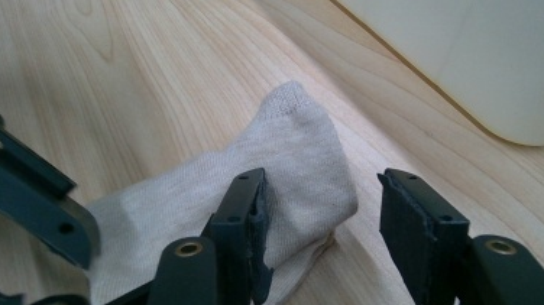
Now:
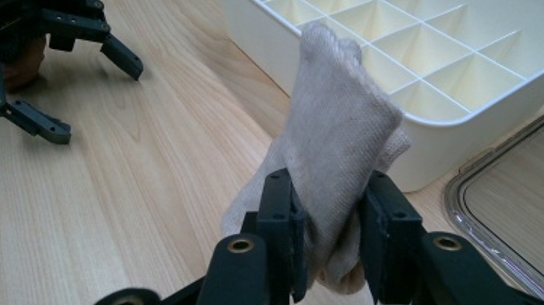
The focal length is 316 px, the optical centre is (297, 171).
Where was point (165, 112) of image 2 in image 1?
[152, 21]
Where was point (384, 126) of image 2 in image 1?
moved
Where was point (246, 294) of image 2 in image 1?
on the gripper
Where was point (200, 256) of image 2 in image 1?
hidden
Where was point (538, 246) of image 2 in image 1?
out of view
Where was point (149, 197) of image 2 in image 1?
[126, 145]
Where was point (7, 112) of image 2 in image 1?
out of view
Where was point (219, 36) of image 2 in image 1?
out of view
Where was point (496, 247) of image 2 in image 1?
out of view
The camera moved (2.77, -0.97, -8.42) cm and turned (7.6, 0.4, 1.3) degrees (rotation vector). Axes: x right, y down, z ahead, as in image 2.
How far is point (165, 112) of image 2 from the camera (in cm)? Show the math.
In image 1: (152, 21)
Lens distortion: small
With the camera's turn undone = (152, 21) rotated by (-7.6, -0.4, -1.3) degrees = (154, 72)
Disparity in y = 72 − 112 = -40 px
Pixels from centre = 72 − 171 = -99 px
Depth = (focal length × move down − pixels from centre × move ahead) ÷ disparity = (316 × (-0.97) − (-99) × (-8.42)) ÷ (-40) = (-306.52 − 833.58) ÷ (-40) = -1140.1 ÷ (-40) = 28.5 cm
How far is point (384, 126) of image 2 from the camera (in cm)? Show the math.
In image 1: it moved, so can't triangulate
Estimated depth ≈ 7.6 cm
